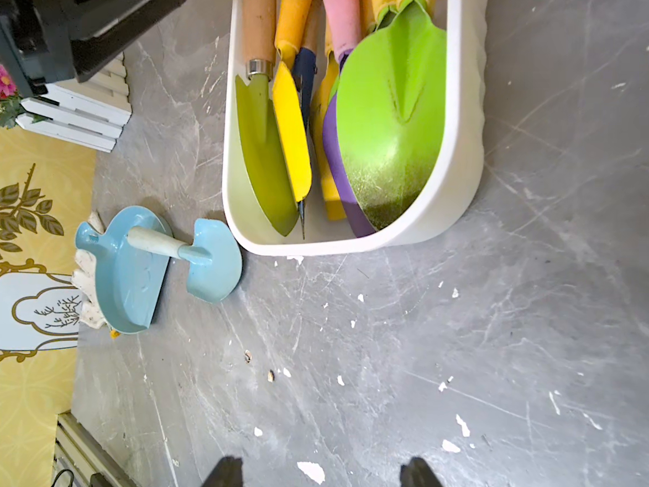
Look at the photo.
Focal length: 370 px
Operator: Assuming x increases rightward, does the white storage box seen at (x=448, y=191) have a larger x-coordinate than the image's centre pixel?
Robot: yes
Operator: Suppose the image is mirrored so that its top and bottom trade places. Is the white storage box seen at (x=448, y=191) then on the left or right side?
Robot: right
